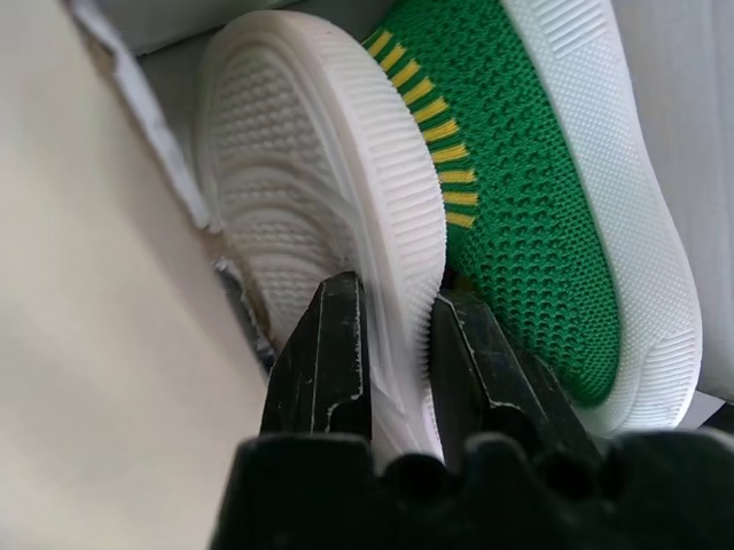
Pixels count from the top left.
(1) The shoe seen at (333, 218) from the point at (332, 308), distance?
Solution: 1.9 centimetres
(2) How far into the scene is the point at (577, 230), counting from the camera?
Solution: 9.1 centimetres
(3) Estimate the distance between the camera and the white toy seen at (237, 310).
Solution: not in the image
